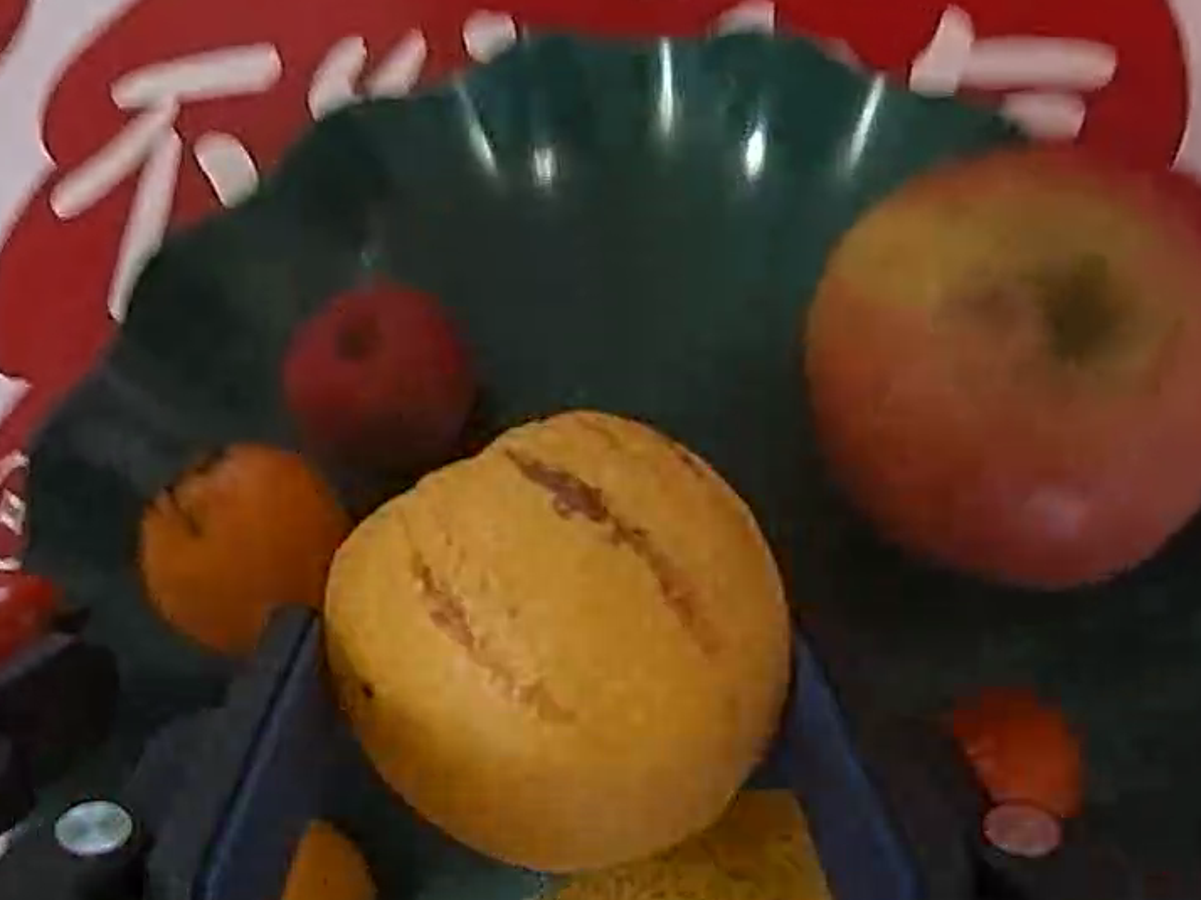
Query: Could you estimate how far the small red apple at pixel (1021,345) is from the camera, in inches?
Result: 4.8
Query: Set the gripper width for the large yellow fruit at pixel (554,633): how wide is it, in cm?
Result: 4.9
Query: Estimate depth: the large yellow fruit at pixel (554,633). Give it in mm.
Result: 96
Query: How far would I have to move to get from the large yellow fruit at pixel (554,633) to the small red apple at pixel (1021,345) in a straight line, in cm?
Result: 7.1
